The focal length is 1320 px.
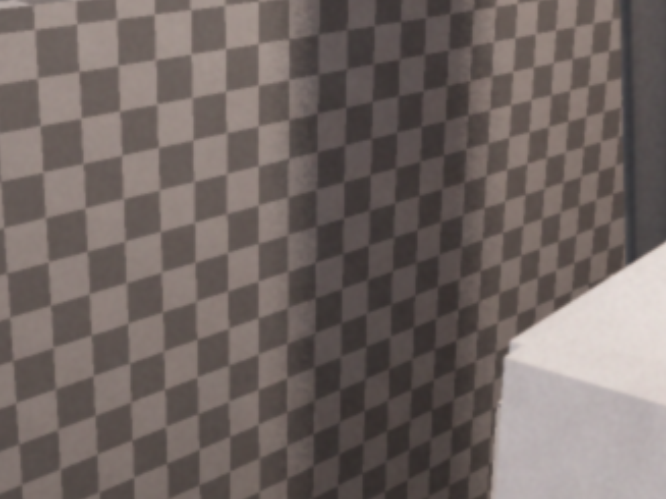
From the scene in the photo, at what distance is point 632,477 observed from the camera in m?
0.236

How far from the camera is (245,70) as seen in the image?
0.683 meters

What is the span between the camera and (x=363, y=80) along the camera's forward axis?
2.452 feet

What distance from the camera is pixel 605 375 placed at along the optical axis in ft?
0.783

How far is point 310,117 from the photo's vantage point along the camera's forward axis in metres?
0.725

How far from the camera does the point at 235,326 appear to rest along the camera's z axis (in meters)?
0.724

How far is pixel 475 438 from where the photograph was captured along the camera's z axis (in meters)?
0.920
